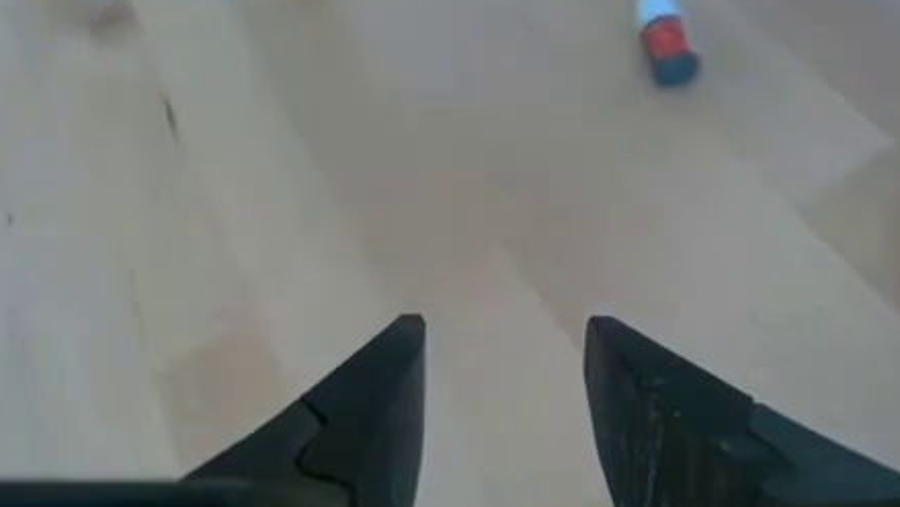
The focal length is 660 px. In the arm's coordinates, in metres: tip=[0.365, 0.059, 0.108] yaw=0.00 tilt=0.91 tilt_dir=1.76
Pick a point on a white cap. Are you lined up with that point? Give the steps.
White cap: pixel (659, 5)
Spot straight below the gripper: (570, 481)
Error right in the picture ~ 0.055 m
Error up in the picture ~ 0.190 m
Picture right, in the arm's axes = (cos(yaw), sin(yaw)) = (cos(0.00), sin(0.00)) = (1.000, 0.000)
Picture up, in the arm's axes = (-sin(yaw), cos(yaw)) = (0.000, 1.000)
Move = error right * picture right + error up * picture up = 0.055 * (1.000, 0.000) + 0.190 * (0.000, 1.000) = (0.055, 0.190) m
Goal = tip + move = (0.365, 0.059) + (0.055, 0.190) = (0.420, 0.249) m
Distance to move = sqrt(0.055**2 + 0.190**2) = 0.198 m
Lined up (within 0.02 m)? 0.198 >= 0.02, so no
